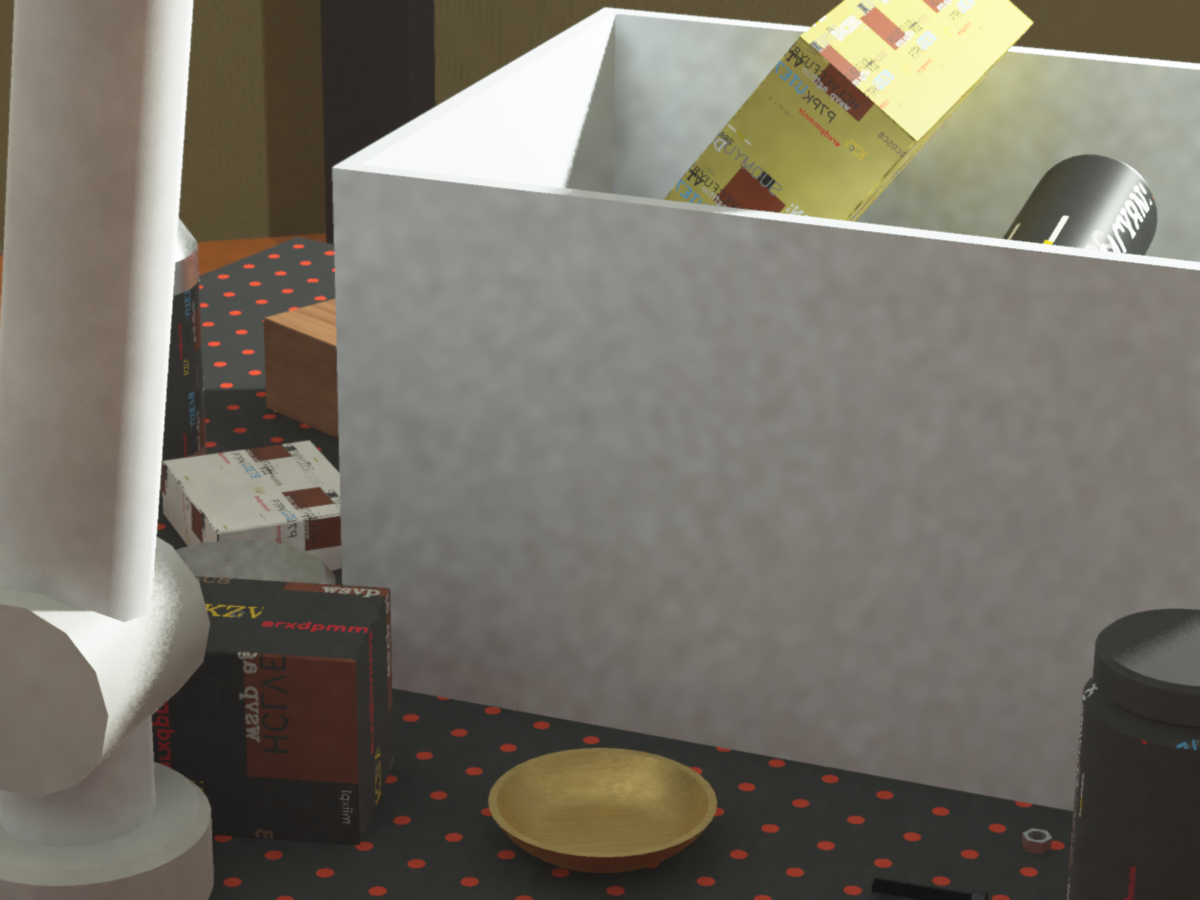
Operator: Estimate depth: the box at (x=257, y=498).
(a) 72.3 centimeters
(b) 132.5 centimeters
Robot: (b)
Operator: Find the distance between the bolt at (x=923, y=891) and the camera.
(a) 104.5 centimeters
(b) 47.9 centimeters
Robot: (a)
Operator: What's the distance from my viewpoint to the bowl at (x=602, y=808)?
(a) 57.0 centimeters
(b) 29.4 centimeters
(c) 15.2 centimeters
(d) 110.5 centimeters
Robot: (d)
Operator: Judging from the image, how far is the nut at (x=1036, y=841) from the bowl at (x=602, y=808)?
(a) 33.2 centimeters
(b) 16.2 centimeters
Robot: (b)
